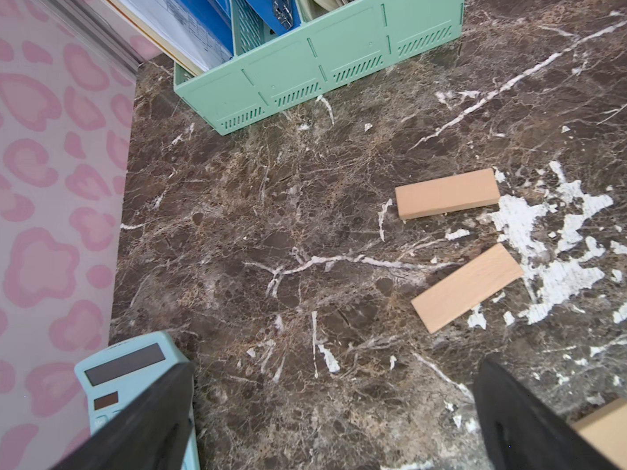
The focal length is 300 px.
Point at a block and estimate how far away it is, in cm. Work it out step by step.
Pixel: (491, 271)
Edges: (420, 317), (512, 257)
Apparent span = √((512 - 420)² + (317 - 257)²) = 110 px
Actual span ≈ 8.9 cm
Depth = focal length · actual span / apparent span = 300 · 8.9 / 110 = 24.3 cm
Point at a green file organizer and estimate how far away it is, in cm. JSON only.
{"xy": [406, 18], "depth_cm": 31.2}
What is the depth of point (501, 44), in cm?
32.6
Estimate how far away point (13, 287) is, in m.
0.33
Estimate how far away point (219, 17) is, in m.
0.36
